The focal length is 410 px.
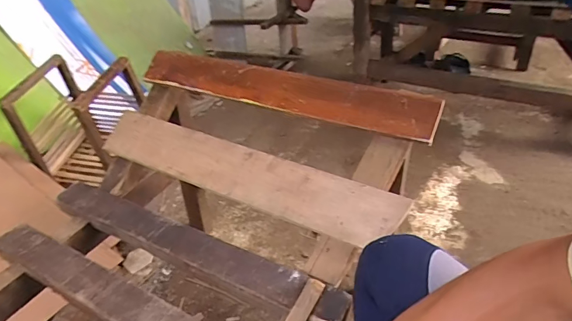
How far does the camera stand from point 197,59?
0.847 m

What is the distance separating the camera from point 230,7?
1706 millimetres

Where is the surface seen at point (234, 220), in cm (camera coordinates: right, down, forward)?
(-15.2, 17.7, 120.8)

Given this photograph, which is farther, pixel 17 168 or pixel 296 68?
pixel 296 68

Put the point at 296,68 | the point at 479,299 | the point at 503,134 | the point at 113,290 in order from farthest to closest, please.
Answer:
the point at 296,68
the point at 503,134
the point at 113,290
the point at 479,299

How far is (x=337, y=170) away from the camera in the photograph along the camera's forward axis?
4.882 ft

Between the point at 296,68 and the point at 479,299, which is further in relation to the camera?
the point at 296,68

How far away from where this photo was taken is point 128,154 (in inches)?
32.85

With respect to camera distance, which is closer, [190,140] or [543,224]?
[190,140]

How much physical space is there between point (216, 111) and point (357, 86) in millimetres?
924

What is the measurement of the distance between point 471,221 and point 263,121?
75.7 centimetres

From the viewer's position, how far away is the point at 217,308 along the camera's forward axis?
0.974 meters

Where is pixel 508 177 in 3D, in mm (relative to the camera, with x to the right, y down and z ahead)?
(758, 59, 1400)

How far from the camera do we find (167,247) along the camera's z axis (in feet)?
2.265

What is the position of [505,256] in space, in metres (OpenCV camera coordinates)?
(0.202, 0.088, 0.377)

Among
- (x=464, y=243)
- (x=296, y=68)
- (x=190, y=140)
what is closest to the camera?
(x=190, y=140)

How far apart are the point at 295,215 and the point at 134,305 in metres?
0.279

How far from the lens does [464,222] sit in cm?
119.8

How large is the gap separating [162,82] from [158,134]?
0.129 metres

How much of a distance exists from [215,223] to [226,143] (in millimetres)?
508

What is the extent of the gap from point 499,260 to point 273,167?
41.1 cm

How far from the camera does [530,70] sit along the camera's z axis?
2114mm

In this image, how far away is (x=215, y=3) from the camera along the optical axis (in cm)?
169.3
